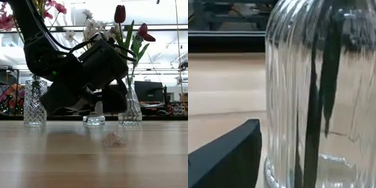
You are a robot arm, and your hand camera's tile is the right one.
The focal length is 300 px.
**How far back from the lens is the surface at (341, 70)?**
3.8 in

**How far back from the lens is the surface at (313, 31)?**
3.7 in

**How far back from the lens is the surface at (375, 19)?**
3.6 in

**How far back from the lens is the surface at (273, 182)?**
5.2 in

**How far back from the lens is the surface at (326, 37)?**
3.7 in

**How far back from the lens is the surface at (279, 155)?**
4.8 in

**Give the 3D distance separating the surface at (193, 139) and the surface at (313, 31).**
5.2 in

